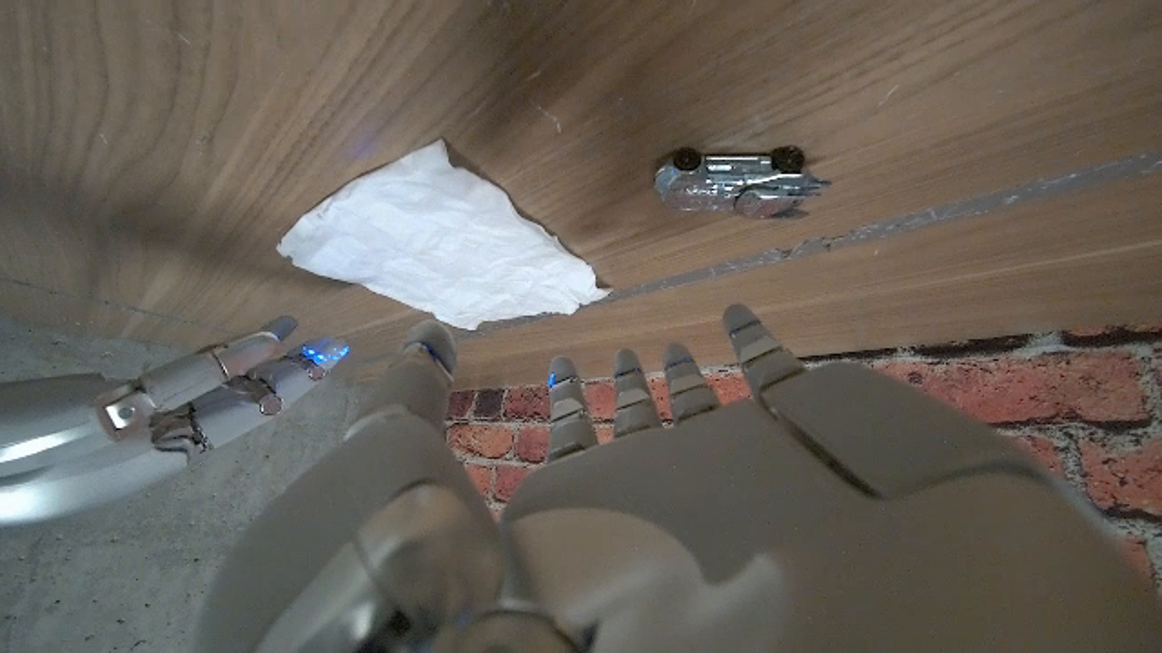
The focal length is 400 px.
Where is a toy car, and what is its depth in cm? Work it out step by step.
Location: (738, 178)
Endpoints: (656, 184), (828, 181)
Apparent span = √((828 − 656)² + (184 − 181)²) = 172 px
Physical span ≈ 7.5 cm
Depth = focal length × physical span / apparent span = 400 × 7.5 / 172 = 17.4 cm
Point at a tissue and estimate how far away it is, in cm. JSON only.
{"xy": [436, 240], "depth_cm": 26.7}
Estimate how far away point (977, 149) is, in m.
0.177
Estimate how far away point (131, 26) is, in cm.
14.7
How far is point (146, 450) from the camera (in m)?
0.216
